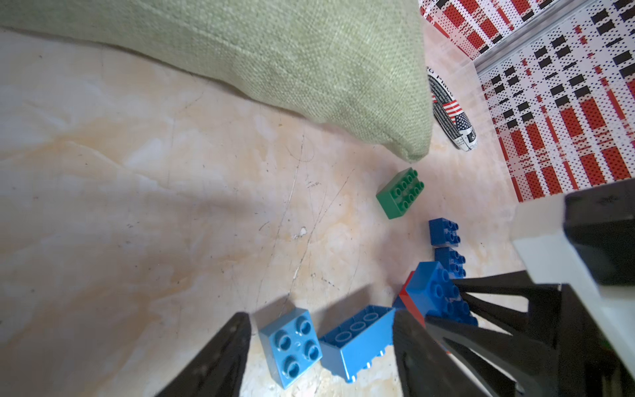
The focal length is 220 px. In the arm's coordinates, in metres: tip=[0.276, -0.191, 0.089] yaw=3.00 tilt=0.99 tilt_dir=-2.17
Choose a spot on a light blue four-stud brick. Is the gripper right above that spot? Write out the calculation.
Light blue four-stud brick: pixel (292, 347)
Going straight down, the gripper lands at: (257, 310)
Gap right in the image: about 0.017 m
Gap up in the image: about -0.019 m
Image right, in the arm's axes = (cos(yaw), sin(yaw)) = (cos(3.00), sin(3.00)) = (-0.990, 0.141)
Image up, in the arm's axes = (-sin(yaw), cos(yaw)) = (-0.141, -0.990)
Move = gap right * image right + gap up * image up = 0.017 * (-0.990, 0.141) + (-0.019) * (-0.141, -0.990) = (-0.014, 0.021) m
New position = tip + move = (0.276, -0.191) + (-0.014, 0.021) = (0.262, -0.170) m
Distance to move = sqrt((-0.014)^2 + 0.021^2) = 0.025 m
Lined up (within 0.02 m)? 0.025 >= 0.02, so no
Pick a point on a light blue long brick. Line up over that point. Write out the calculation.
Light blue long brick: pixel (357, 339)
Going straight down, the gripper lands at: (257, 310)
Gap right in the image: about 0.065 m
Gap up in the image: about -0.019 m
Image right, in the arm's axes = (cos(yaw), sin(yaw)) = (cos(3.00), sin(3.00)) = (-0.990, 0.141)
Image up, in the arm's axes = (-sin(yaw), cos(yaw)) = (-0.141, -0.990)
Move = gap right * image right + gap up * image up = 0.065 * (-0.990, 0.141) + (-0.019) * (-0.141, -0.990) = (-0.062, 0.028) m
New position = tip + move = (0.276, -0.191) + (-0.062, 0.028) = (0.214, -0.163) m
Distance to move = sqrt((-0.062)^2 + 0.028^2) = 0.068 m
Lined up before the move (within 0.02 m)? 0.068 >= 0.02, so no
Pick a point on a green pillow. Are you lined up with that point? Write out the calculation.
Green pillow: pixel (240, 51)
Going straight down, the gripper lands at: (257, 310)
Gap right in the image: about -0.049 m
Gap up in the image: about 0.112 m
Image right, in the arm's axes = (cos(yaw), sin(yaw)) = (cos(3.00), sin(3.00)) = (-0.990, 0.141)
Image up, in the arm's axes = (-sin(yaw), cos(yaw)) = (-0.141, -0.990)
Move = gap right * image right + gap up * image up = -0.049 * (-0.990, 0.141) + 0.112 * (-0.141, -0.990) = (0.033, -0.118) m
New position = tip + move = (0.276, -0.191) + (0.033, -0.118) = (0.309, -0.309) m
Distance to move = sqrt(0.033^2 + (-0.118)^2) = 0.123 m
Lined up (within 0.02 m)? 0.123 >= 0.02, so no
